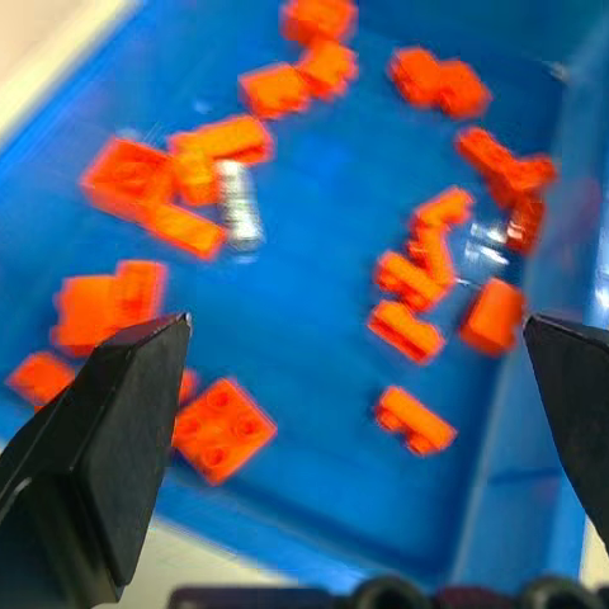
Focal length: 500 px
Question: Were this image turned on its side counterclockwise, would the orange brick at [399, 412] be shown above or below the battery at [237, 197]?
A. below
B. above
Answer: B

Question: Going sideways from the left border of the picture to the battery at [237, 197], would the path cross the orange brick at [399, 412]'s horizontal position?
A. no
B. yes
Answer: A

